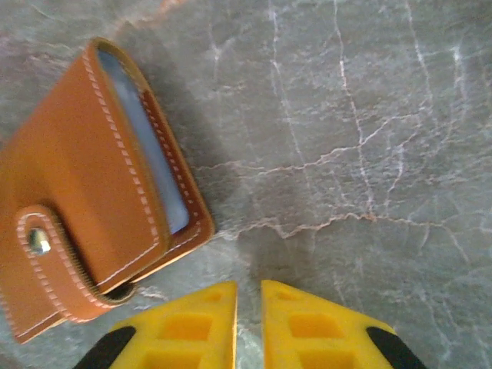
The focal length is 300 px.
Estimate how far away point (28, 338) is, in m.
0.119
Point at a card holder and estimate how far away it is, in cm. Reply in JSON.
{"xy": [96, 178], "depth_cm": 9.2}
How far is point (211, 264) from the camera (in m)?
0.103
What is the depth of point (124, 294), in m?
0.106
